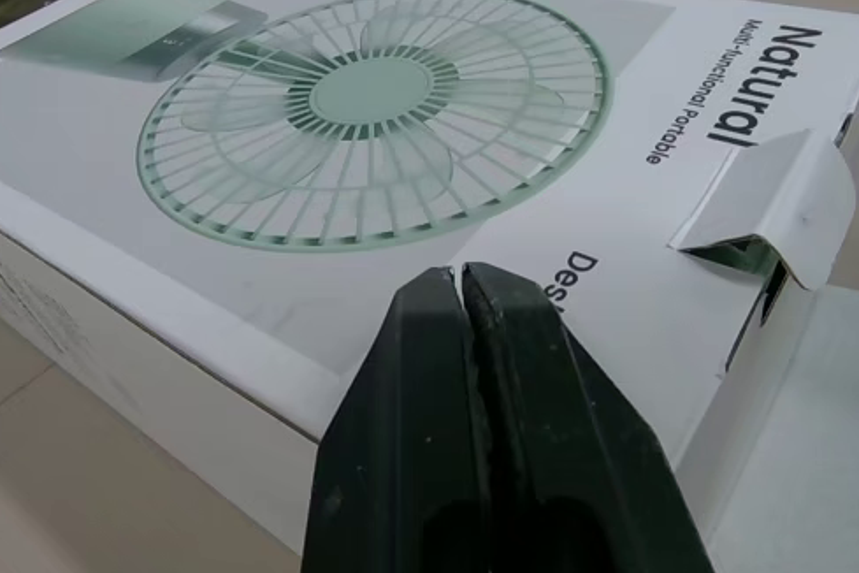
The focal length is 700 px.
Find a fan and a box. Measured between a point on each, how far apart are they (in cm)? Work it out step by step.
Fan: pixel (371, 122), depth ~ 14.7 cm
Box: pixel (190, 171), depth ~ 14.4 cm
Difference across the image ~ 3.9 cm
Depth difference = 14.7 - 14.4 = 0.3 cm
Straight-line distance = sqrt(difference across the image**2 + depth difference**2) = sqrt(3.9**2 + 0.3**2) = 3.9 cm
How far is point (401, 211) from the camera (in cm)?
12.4
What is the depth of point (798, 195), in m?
0.111
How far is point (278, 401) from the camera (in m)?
0.098
